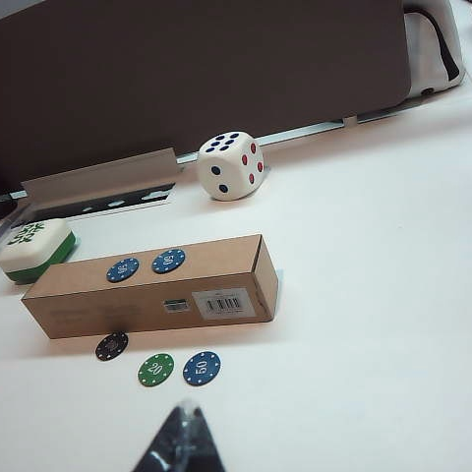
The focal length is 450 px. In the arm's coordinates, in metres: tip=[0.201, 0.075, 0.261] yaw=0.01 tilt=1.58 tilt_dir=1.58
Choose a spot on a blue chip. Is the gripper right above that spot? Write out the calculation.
Blue chip: pixel (202, 367)
Spot straight below the gripper: below the picture
Gap right in the picture: about -0.106 m
Gap up in the picture: about 0.246 m
Picture right, in the arm's axes = (cos(yaw), sin(yaw)) = (cos(0.01), sin(0.01)) = (1.000, 0.010)
Picture up, in the arm's axes = (-sin(yaw), cos(yaw)) = (-0.010, 1.000)
Move = gap right * picture right + gap up * picture up = -0.106 * (1.000, 0.010) + 0.246 * (-0.010, 1.000) = (-0.108, 0.245) m
Target = tip + move = (0.201, 0.075) + (-0.108, 0.245) = (0.093, 0.320) m
Length of the move = sqrt((-0.108)^2 + 0.245^2) = 0.268 m
Lined up (within 0.02 m)? 0.268 >= 0.02, so no
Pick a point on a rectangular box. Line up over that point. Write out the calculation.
Rectangular box: pixel (146, 289)
Spot straight below the gripper: below the picture
Gap right in the picture: about -0.152 m
Gap up in the picture: about 0.314 m
Picture right, in the arm's axes = (cos(yaw), sin(yaw)) = (cos(0.01), sin(0.01)) = (1.000, 0.010)
Picture up, in the arm's axes = (-sin(yaw), cos(yaw)) = (-0.010, 1.000)
Move = gap right * picture right + gap up * picture up = -0.152 * (1.000, 0.010) + 0.314 * (-0.010, 1.000) = (-0.155, 0.312) m
Target = tip + move = (0.201, 0.075) + (-0.155, 0.312) = (0.046, 0.387) m
Length of the move = sqrt((-0.155)^2 + 0.312^2) = 0.348 m
Lined up before the move (within 0.02 m)? 0.348 >= 0.02, so no
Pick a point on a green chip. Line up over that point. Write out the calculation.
Green chip: pixel (155, 370)
Spot straight below the gripper: below the picture
Gap right in the picture: about -0.157 m
Gap up in the picture: about 0.258 m
Picture right, in the arm's axes = (cos(yaw), sin(yaw)) = (cos(0.01), sin(0.01)) = (1.000, 0.010)
Picture up, in the arm's axes = (-sin(yaw), cos(yaw)) = (-0.010, 1.000)
Move = gap right * picture right + gap up * picture up = -0.157 * (1.000, 0.010) + 0.258 * (-0.010, 1.000) = (-0.160, 0.256) m
Target = tip + move = (0.201, 0.075) + (-0.160, 0.256) = (0.041, 0.331) m
Length of the move = sqrt((-0.160)^2 + 0.256^2) = 0.302 m
Lined up before the move (within 0.02 m)? 0.302 >= 0.02, so no
